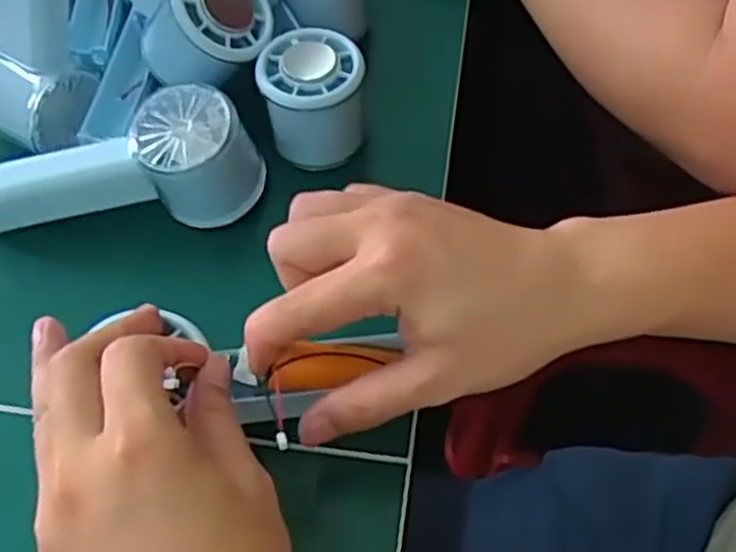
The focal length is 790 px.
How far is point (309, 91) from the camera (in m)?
0.42
